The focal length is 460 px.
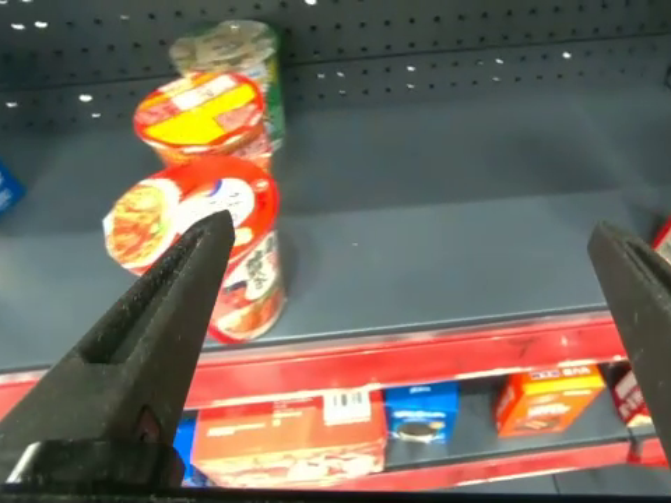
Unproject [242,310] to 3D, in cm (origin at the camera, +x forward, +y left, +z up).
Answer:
(29.3, 5.7, -3.7)

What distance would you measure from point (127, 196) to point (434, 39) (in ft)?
1.146

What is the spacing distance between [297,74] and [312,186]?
0.135m

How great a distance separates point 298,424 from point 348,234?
298 millimetres

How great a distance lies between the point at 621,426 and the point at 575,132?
1.615ft

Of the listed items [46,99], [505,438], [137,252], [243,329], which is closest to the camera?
[137,252]

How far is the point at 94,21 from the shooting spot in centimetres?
44.9

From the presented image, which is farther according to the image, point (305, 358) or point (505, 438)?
point (505, 438)

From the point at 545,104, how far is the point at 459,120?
0.104 m

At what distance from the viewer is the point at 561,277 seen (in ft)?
1.148

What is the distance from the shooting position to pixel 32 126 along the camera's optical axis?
1.736 feet

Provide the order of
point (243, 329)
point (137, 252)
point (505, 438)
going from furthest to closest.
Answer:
point (505, 438)
point (243, 329)
point (137, 252)

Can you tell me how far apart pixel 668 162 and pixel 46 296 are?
0.578m

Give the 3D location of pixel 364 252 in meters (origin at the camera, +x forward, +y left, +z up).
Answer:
(0.385, -0.026, -0.001)

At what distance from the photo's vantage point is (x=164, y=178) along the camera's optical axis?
11.34 inches

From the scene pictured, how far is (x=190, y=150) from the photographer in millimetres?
319

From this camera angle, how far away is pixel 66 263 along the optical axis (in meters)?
0.411

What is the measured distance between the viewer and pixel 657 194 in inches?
15.72

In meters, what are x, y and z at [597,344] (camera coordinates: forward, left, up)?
(0.339, -0.206, -0.073)

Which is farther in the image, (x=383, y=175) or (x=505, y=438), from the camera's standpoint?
(x=505, y=438)

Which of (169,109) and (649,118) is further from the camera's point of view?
(649,118)

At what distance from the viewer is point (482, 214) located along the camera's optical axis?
401 mm

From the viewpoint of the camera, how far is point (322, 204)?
42.7 cm
